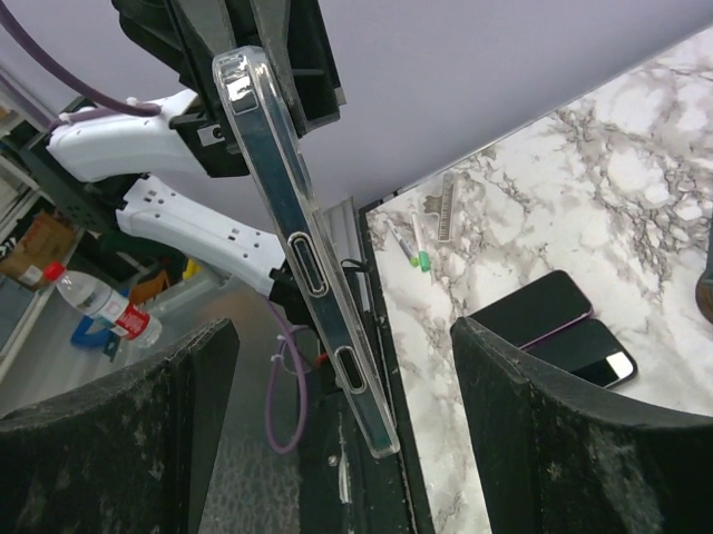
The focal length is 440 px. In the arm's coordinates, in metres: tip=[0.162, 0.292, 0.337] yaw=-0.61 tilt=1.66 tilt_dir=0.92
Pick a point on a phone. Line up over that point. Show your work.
Phone: pixel (550, 303)
Where the gripper would land: below the picture
Gap right in the picture ≈ 0.077 m
Gap up in the picture ≈ 0.217 m
Picture right, in the arm's axes = (cos(yaw), sin(yaw)) = (cos(-0.61), sin(-0.61)) = (0.820, -0.573)
Picture up, in the arm's axes = (-sin(yaw), cos(yaw)) = (0.573, 0.820)
Move = gap right · picture right + gap up · picture up = 0.077 · (0.820, -0.573) + 0.217 · (0.573, 0.820) = (0.187, 0.134) m
Goal = tip + move = (0.162, 0.292) + (0.187, 0.134) = (0.349, 0.426) m
Length of the move = √(0.187² + 0.134²) = 0.230 m
Lined up before the move (within 0.02 m)? 0.230 ≥ 0.02, so no
